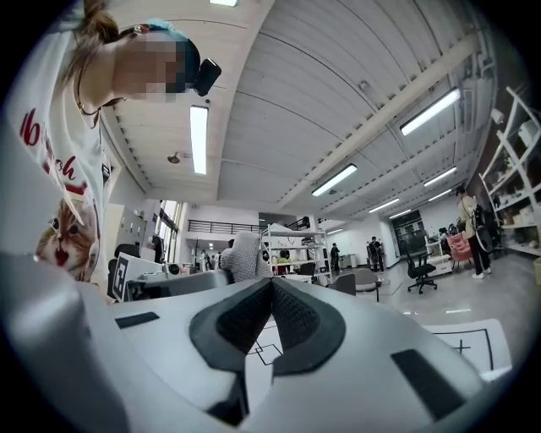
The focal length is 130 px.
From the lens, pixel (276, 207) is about 4.21 m away.
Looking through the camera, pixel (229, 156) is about 2.23 m away.
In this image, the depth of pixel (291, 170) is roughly 2.73 m.
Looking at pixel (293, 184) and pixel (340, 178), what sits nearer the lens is pixel (340, 178).
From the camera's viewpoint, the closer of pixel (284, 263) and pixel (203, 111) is pixel (203, 111).
